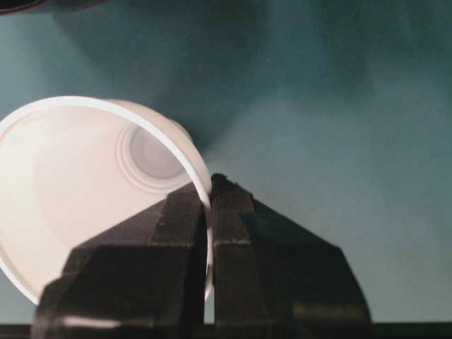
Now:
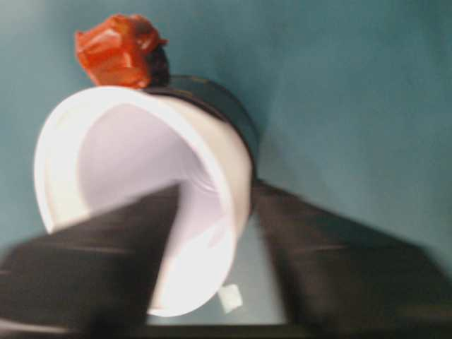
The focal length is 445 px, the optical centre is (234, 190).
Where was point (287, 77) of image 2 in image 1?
out of view
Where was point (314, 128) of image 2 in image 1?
out of view
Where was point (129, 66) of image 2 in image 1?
out of view
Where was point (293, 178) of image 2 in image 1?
out of view
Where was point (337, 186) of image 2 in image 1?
out of view
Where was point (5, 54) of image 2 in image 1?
out of view
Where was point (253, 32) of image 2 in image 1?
out of view
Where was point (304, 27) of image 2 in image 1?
out of view
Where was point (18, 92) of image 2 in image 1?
out of view
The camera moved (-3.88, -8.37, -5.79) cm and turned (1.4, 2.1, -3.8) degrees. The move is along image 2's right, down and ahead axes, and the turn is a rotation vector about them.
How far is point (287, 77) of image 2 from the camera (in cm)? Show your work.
Same point in image 1: out of view, so can't triangulate
Depth by eye ≈ 21.8 cm
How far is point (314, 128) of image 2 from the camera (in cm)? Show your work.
Same point in image 1: out of view, so can't triangulate
Depth by eye ≈ 22.5 cm
